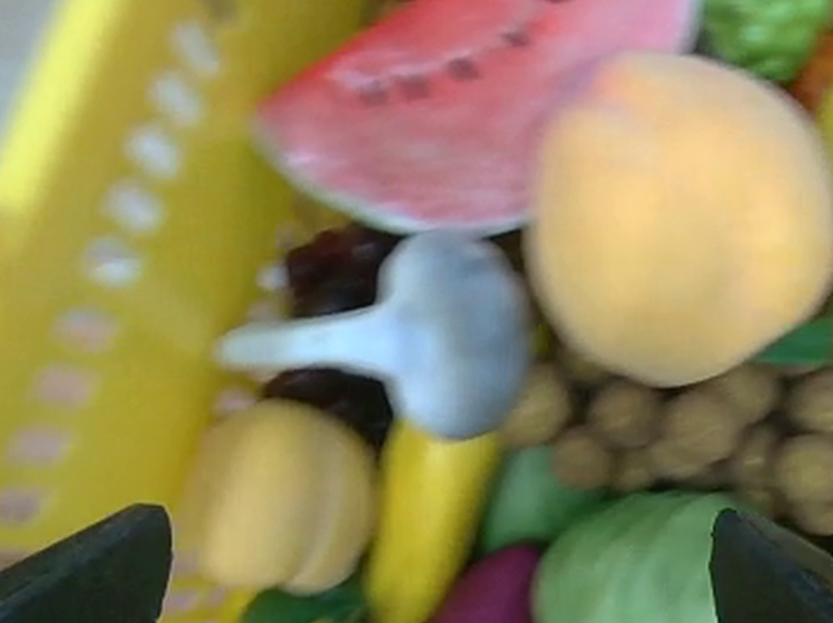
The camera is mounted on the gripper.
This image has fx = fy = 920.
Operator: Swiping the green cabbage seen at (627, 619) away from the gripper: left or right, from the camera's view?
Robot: right
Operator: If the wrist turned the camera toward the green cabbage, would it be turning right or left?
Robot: right
